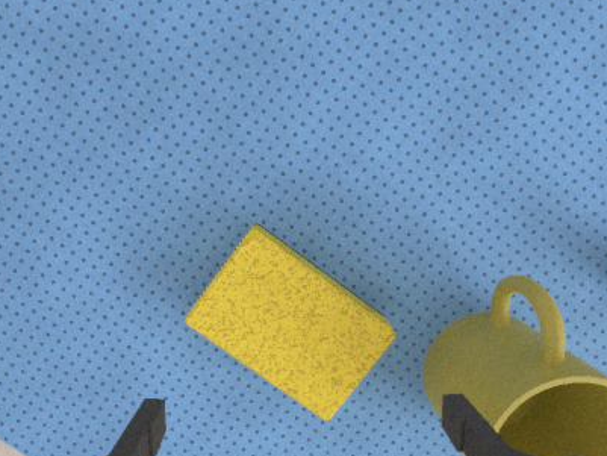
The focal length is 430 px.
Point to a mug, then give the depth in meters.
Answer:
(554,415), 0.279 meters

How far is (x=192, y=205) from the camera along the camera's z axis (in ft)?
0.890

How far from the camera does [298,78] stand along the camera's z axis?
26.4cm

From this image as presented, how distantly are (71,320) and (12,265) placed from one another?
5.2 cm

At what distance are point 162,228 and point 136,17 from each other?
0.129 metres

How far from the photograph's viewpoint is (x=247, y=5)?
25.7 cm

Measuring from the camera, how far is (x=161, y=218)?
0.271 metres

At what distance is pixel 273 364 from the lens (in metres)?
0.255

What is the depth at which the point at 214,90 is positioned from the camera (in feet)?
0.861

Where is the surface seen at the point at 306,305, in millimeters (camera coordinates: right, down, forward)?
(1, 45, 251)

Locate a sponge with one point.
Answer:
(291, 323)

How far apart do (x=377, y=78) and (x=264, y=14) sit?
7.9cm

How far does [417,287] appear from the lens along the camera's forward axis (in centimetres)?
28.6

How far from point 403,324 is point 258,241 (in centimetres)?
11.7

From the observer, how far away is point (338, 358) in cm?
25.7

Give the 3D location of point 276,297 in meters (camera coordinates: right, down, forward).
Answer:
(-0.016, 0.041, 0.250)
